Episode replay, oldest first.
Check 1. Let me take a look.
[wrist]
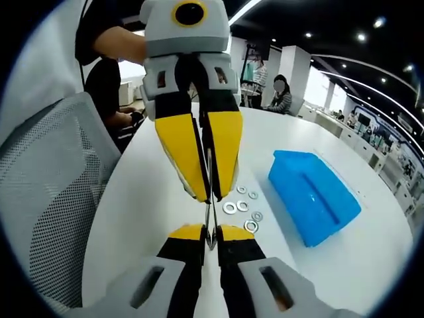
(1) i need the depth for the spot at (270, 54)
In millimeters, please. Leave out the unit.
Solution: 3337
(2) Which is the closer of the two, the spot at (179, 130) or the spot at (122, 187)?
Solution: spot at (179, 130)
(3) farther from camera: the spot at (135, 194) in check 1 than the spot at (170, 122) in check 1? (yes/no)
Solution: yes
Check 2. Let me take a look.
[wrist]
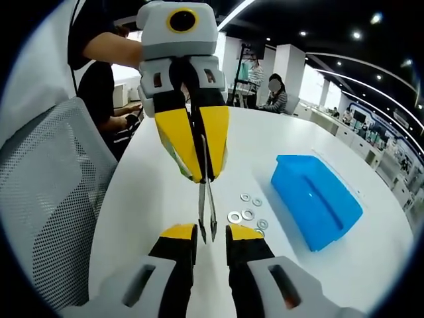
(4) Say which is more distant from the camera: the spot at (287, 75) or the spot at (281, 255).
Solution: spot at (287, 75)
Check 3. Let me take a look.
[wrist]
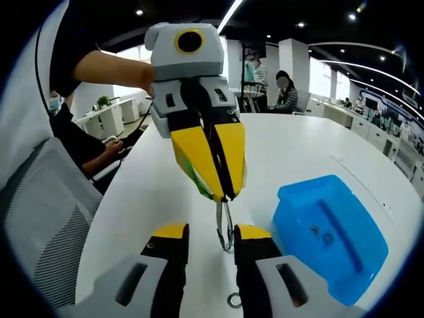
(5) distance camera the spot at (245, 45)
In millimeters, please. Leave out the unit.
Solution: 1335
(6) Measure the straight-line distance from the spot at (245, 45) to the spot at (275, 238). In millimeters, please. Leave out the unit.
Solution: 2067
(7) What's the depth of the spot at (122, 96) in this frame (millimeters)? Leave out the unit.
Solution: 3405
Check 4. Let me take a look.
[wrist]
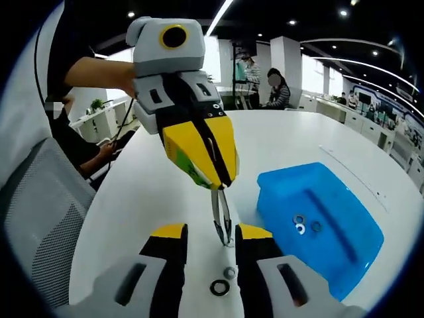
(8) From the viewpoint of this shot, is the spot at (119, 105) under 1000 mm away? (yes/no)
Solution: no
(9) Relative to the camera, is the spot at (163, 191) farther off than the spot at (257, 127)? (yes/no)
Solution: no
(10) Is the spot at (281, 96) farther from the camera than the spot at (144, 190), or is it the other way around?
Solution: spot at (281, 96)
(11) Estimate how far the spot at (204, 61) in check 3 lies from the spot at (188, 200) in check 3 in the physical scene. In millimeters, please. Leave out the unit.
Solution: 187
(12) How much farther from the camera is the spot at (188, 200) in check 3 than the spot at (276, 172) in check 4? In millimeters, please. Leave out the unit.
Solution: 42
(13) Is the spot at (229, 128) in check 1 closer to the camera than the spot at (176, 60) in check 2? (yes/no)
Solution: yes
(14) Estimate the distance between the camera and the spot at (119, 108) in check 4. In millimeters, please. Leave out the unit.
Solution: 3033
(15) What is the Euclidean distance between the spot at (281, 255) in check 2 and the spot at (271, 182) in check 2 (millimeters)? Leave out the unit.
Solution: 137
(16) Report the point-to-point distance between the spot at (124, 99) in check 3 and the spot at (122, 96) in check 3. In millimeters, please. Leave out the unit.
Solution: 146
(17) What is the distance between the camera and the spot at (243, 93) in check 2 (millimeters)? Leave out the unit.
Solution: 1974
